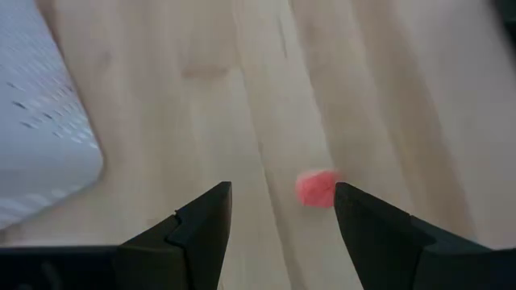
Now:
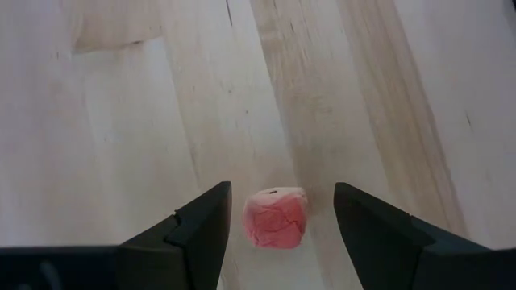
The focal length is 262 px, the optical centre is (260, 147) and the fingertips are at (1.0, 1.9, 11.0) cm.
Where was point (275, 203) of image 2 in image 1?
[316, 179]
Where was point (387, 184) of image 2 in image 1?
[399, 168]
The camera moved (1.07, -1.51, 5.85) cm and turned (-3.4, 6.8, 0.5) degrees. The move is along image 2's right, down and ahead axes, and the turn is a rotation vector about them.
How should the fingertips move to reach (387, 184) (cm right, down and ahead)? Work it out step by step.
Same point in image 1: (399, 168)
Lens distortion: small
Without the rotation = (399, 168) rotated by (3.4, -6.8, -0.5) degrees = (361, 151)
Shift in y = 151 − 184 = -33 px
Pixels from centre = 151 − 147 = 4 px
Depth = (focal length × move down − pixels from centre × move ahead) / shift = (262 × (-1.51) − 4 × 5.85) / (-33) = (-395.62 − 23.4) / (-33) = -419.02 / (-33) = 12.7 cm
Right of the camera = (x − centre x) × depth / focal length = (387 − 260) × 12.7 / 262 = 6.2 cm
Down from the camera = (y − centre y) × depth / focal length = (184 − 147) × 12.7 / 262 = 1.8 cm
From the fingertips = (right, down, depth) − fingertips = (6.2, 1.8, 12.7) − (1.0, 1.9, 11.0) = (5.2, -0.1, 1.7) cm
Would the fingertips close on that exact spot? no
